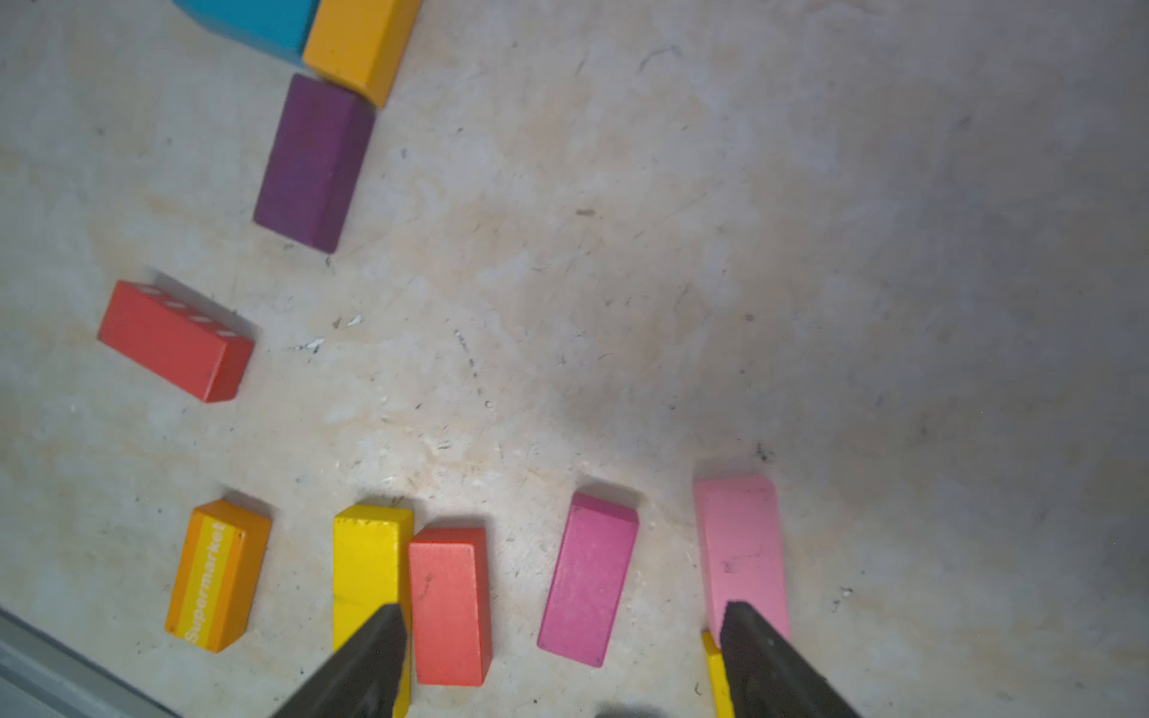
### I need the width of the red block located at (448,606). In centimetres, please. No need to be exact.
3 cm.

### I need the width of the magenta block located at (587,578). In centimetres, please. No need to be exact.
3 cm.

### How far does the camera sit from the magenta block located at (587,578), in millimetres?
161 mm.

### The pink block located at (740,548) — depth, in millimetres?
154 mm.

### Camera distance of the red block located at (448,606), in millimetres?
167 mm.

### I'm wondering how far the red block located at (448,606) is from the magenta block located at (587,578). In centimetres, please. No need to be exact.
6 cm.

